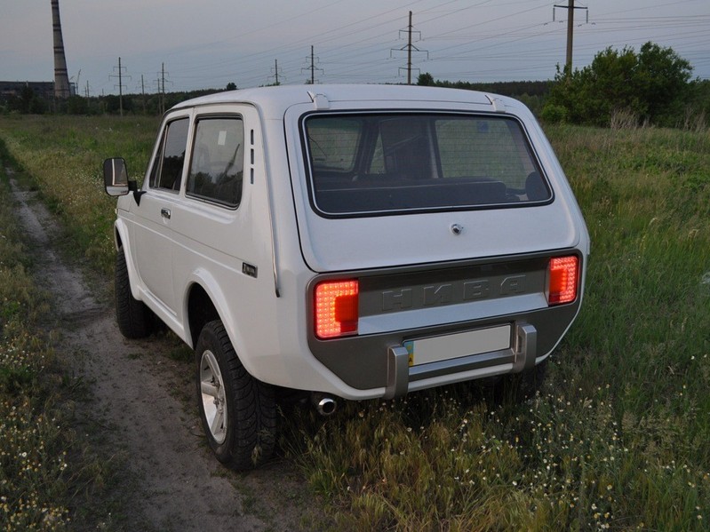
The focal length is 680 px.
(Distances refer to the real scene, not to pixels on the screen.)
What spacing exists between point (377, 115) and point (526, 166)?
86 cm

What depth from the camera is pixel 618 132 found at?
13.2 metres

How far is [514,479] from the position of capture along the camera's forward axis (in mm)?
3095

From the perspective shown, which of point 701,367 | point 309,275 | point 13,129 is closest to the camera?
point 309,275

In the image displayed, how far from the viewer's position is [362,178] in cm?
322

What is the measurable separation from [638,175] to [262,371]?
26.8 ft

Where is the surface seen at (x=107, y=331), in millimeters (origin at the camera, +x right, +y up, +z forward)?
(-2135, -566, 5830)

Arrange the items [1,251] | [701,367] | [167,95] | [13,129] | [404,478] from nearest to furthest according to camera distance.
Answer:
[404,478] < [701,367] < [1,251] < [13,129] < [167,95]

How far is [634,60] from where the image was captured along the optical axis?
1771 inches

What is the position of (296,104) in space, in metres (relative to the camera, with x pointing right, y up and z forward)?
(-0.26, 0.73, 3.05)

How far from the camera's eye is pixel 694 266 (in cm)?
617

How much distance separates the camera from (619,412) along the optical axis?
12.2 feet

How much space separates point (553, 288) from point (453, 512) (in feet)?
3.81

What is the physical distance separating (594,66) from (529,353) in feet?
155

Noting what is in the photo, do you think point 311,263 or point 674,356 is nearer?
point 311,263

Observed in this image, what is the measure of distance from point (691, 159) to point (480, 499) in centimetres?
966

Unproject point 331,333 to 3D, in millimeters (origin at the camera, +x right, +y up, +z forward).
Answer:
(-99, -279, 2797)

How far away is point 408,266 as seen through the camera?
2.88m

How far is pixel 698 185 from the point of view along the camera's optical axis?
9036 millimetres

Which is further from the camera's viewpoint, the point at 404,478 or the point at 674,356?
the point at 674,356

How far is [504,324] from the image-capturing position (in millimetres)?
3187

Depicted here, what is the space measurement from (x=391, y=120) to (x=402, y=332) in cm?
109

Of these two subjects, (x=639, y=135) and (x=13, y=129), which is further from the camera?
(x=13, y=129)
